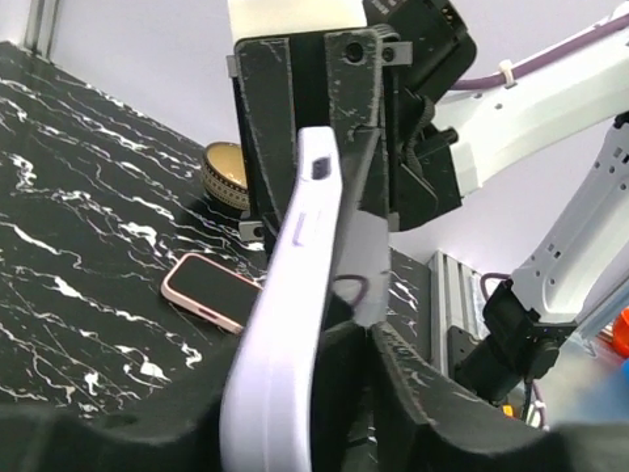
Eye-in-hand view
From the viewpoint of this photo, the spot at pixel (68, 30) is 82.2 cm away.
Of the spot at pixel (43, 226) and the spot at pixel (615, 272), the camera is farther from the spot at pixel (615, 272).
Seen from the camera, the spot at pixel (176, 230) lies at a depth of 59.4 cm.
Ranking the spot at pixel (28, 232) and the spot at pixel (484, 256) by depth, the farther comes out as the spot at pixel (484, 256).
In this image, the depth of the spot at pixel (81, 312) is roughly 44.0 cm.
